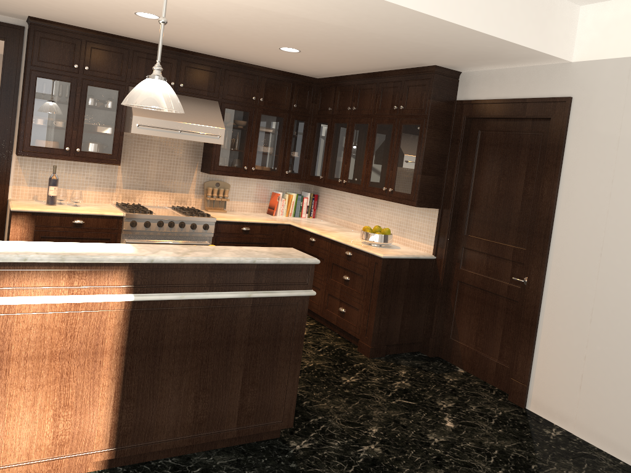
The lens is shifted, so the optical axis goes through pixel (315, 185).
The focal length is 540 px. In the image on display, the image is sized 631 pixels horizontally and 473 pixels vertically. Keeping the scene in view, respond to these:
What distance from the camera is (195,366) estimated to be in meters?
2.81

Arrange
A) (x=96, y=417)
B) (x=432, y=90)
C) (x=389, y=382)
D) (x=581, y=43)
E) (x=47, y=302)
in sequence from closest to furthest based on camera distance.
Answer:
(x=47, y=302), (x=96, y=417), (x=581, y=43), (x=389, y=382), (x=432, y=90)

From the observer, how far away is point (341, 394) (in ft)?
12.8

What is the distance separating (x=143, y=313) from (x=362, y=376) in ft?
7.27

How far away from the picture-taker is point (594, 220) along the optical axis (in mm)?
3736

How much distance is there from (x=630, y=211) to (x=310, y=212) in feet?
12.6

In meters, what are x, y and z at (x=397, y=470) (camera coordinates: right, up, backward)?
(0.46, -1.58, -3.01)

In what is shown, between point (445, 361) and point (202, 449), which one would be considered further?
point (445, 361)

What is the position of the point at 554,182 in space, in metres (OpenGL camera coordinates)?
(1.76, 0.02, -3.99)

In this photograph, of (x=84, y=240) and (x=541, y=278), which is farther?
(x=84, y=240)

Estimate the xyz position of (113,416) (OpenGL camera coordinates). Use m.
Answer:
(-0.97, -1.11, -2.62)

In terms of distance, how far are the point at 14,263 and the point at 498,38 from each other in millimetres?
3076

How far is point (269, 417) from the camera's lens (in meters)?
3.08

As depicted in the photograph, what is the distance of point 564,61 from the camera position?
158 inches

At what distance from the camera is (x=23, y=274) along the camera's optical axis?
7.71ft

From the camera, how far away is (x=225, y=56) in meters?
5.69

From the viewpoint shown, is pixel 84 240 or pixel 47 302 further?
pixel 84 240

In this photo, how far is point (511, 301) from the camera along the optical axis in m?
4.36

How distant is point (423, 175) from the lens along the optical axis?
4827 millimetres

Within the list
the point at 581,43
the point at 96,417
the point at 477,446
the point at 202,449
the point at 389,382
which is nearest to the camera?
the point at 96,417

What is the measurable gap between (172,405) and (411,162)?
300cm

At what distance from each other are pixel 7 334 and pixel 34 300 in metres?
0.18

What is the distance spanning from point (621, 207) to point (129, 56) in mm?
4445
